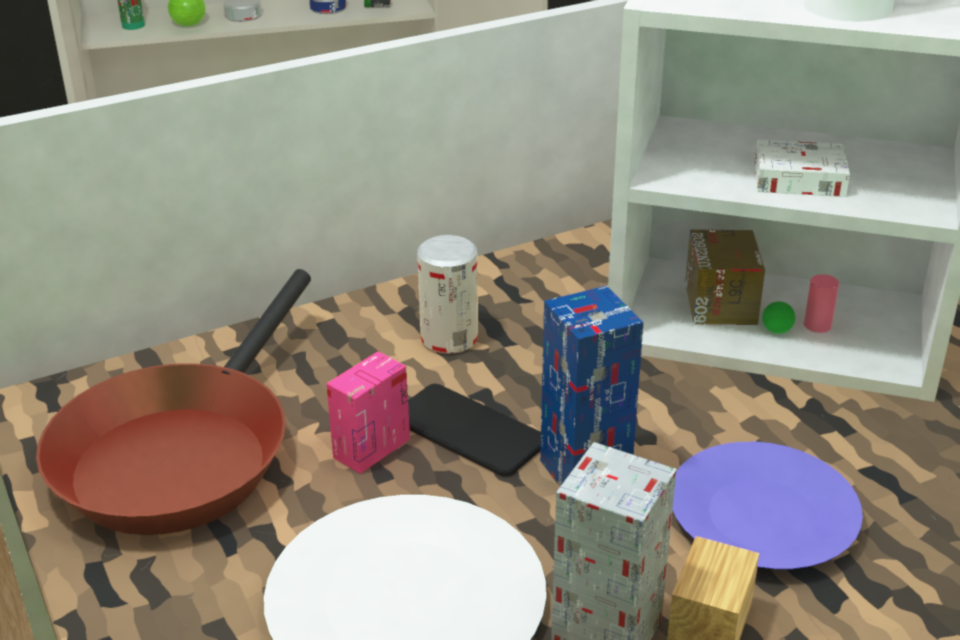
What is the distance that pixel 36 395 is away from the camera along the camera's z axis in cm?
137.5

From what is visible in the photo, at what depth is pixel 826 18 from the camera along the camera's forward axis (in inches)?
47.04

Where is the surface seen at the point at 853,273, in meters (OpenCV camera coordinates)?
(0.446, -0.056, 1.513)

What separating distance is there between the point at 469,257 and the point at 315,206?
0.24 meters

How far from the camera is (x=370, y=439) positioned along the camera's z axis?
1253mm

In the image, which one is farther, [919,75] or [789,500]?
[919,75]

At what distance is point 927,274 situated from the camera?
147.7 cm

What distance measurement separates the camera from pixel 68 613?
3.635ft

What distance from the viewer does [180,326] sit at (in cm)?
151.1

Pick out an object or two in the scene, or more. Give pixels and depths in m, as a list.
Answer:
- ball [778, 317]: 1.413 m

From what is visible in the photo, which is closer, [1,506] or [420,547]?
[420,547]

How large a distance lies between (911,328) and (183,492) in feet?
2.70

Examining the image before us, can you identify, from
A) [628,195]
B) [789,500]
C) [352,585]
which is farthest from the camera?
[628,195]

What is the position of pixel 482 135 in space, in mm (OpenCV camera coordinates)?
(3, -231, 1586)

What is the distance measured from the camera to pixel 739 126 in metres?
1.45

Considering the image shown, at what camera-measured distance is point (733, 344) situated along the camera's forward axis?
1419 mm

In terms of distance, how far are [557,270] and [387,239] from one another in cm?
21.7

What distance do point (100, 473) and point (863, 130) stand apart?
89.9 centimetres
